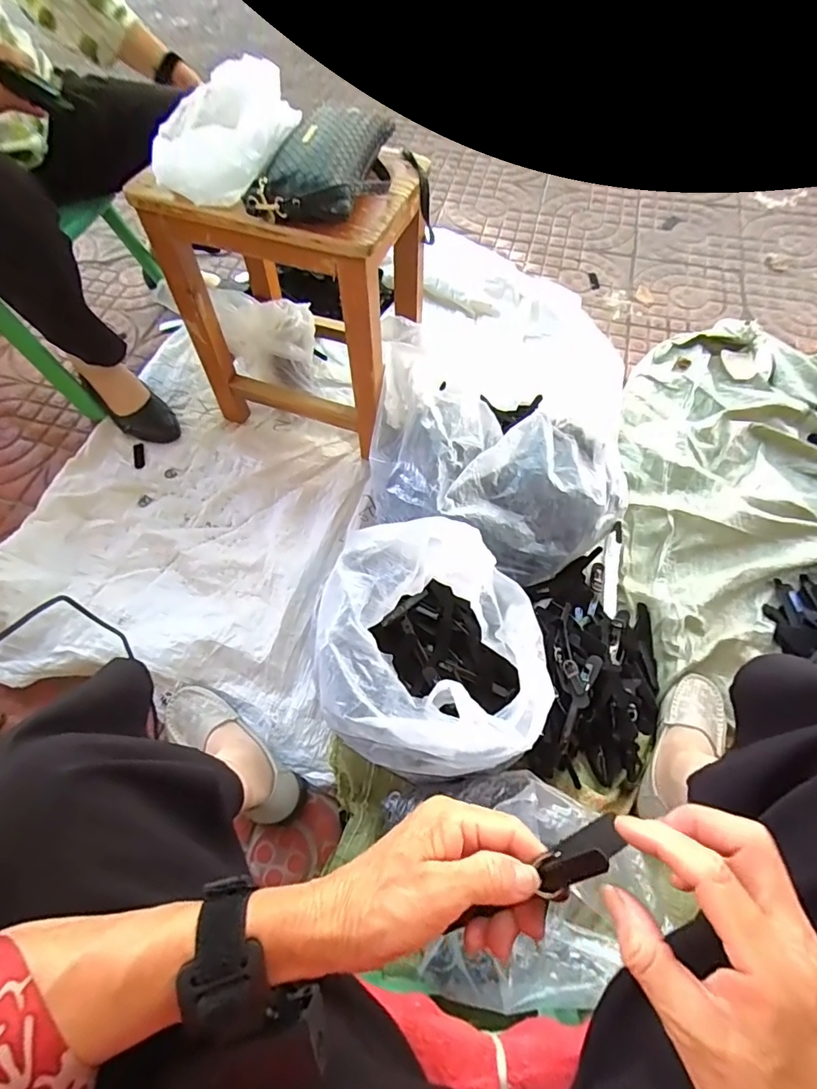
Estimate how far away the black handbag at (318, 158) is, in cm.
57.7
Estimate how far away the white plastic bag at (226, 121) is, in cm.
58.2
